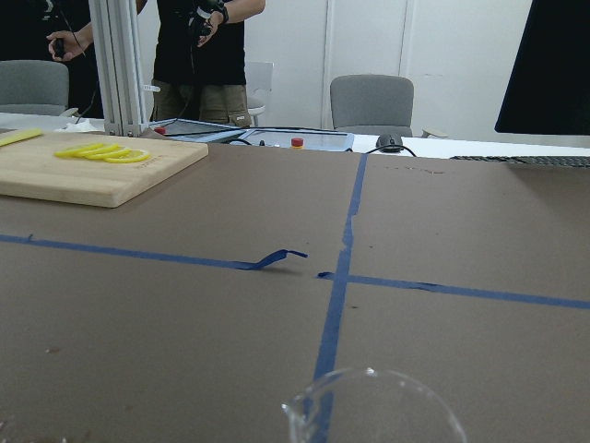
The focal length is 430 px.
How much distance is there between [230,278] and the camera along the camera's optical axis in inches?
12.47

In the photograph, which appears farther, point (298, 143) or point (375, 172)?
point (298, 143)

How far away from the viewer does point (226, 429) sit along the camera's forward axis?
7.59 inches

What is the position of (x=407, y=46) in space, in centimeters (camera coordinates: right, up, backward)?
(61.2, 95.0, -233.4)

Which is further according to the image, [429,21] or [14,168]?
[429,21]

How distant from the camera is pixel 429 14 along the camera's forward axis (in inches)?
88.79

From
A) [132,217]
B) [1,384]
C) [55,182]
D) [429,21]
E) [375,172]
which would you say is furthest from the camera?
[429,21]

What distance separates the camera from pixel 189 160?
57.7cm

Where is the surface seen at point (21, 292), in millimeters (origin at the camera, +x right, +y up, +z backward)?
(-187, -49, -290)

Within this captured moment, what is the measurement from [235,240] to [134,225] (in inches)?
3.98

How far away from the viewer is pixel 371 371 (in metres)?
0.230

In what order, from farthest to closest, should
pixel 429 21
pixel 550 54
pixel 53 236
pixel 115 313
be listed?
pixel 429 21, pixel 550 54, pixel 53 236, pixel 115 313

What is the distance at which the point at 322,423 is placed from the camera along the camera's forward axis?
198mm

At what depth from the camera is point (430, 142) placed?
1.263 m

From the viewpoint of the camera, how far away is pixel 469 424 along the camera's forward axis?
200 mm

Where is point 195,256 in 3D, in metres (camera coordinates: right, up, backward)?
(-0.082, -0.029, -0.348)

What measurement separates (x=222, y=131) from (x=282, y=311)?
37.07 inches

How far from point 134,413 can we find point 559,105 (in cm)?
74.2

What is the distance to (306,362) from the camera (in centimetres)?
23.5

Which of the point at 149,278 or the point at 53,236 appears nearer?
the point at 149,278

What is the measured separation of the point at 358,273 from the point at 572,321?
0.472 feet

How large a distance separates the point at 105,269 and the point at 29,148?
36.9 cm

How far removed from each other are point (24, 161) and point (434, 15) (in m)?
2.272
